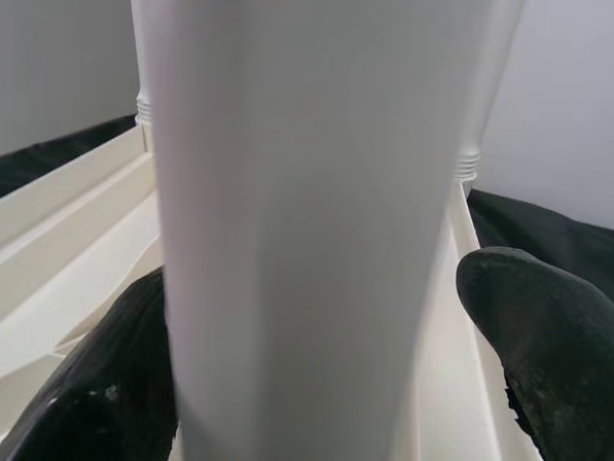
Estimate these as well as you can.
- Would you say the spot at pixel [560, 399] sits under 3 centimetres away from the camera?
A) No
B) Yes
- A)
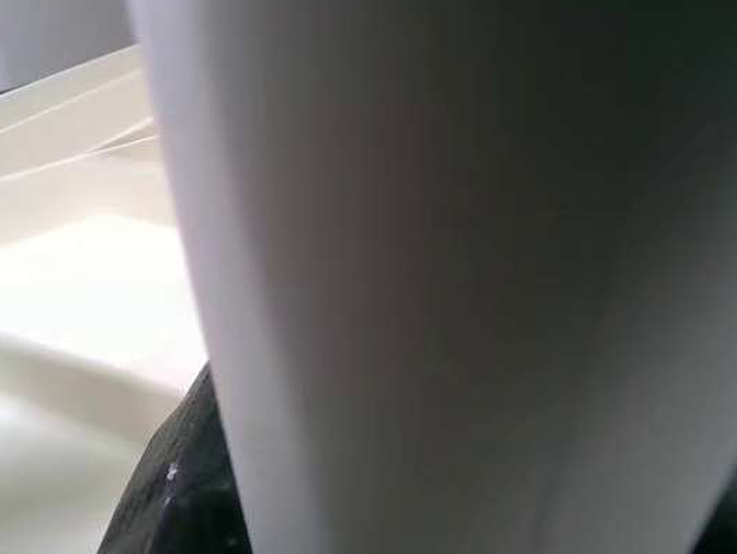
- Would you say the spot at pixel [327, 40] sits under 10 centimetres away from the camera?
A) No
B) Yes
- B)
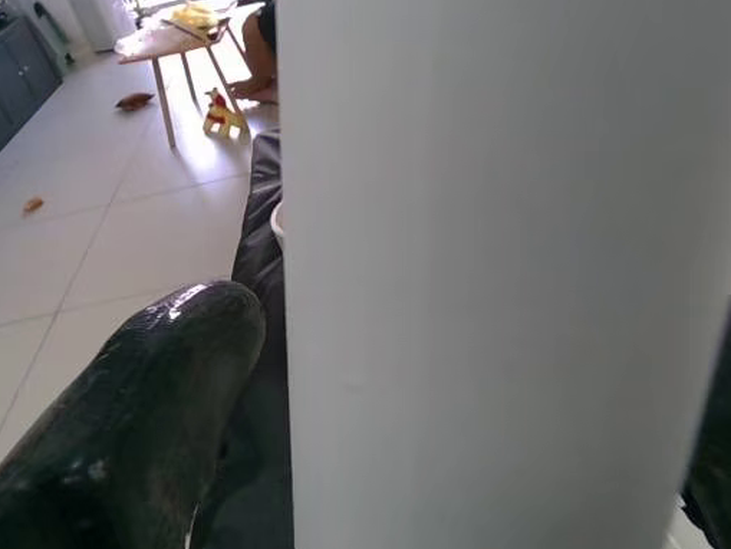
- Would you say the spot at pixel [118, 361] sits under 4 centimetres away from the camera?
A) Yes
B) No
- B)
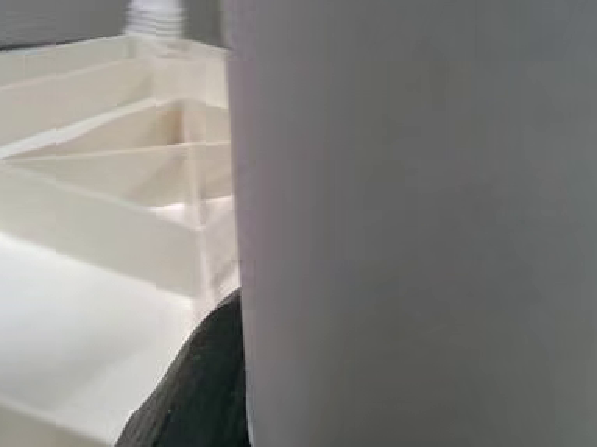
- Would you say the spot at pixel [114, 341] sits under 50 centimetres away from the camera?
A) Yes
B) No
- A)
